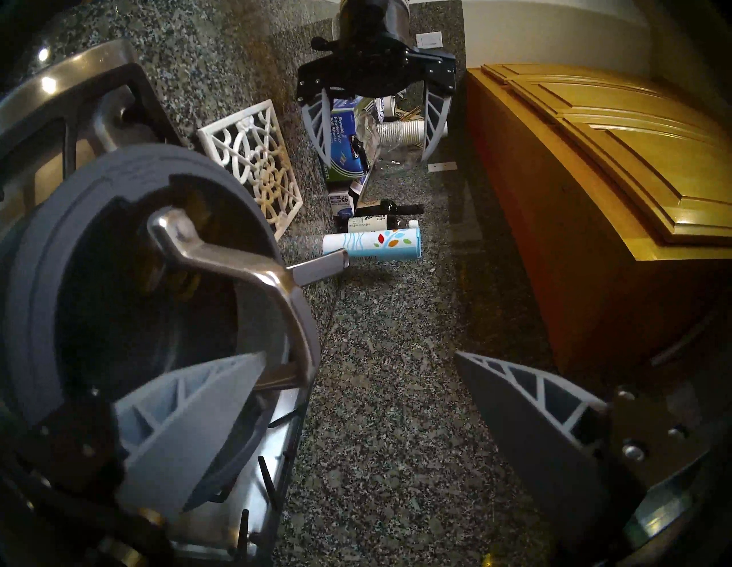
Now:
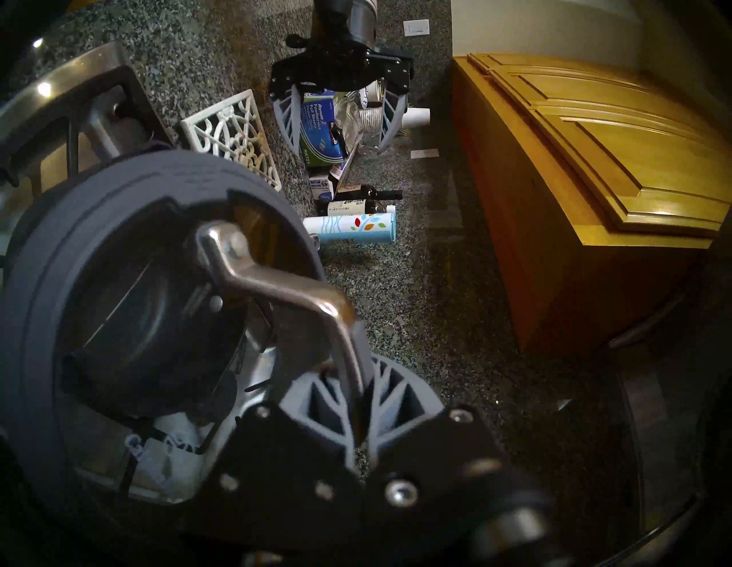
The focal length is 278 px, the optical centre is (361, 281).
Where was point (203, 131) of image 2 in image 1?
[221, 142]
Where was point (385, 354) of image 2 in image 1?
[415, 381]
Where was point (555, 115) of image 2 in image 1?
[583, 122]
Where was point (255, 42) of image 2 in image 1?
[273, 51]
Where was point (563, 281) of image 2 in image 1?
[612, 299]
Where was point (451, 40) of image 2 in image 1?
[464, 52]
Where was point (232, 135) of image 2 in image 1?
[253, 148]
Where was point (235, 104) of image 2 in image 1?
[254, 115]
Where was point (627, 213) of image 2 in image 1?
[674, 224]
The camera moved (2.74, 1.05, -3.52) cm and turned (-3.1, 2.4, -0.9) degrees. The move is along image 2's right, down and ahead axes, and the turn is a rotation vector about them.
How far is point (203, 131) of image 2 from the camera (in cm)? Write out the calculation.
Match in image 1: (221, 142)
Lens distortion: too large to triangulate
Depth by eye ≈ 29.9 cm
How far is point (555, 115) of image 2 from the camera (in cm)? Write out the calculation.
Match in image 1: (583, 122)
Lens distortion: too large to triangulate
Depth by eye ≈ 51.0 cm
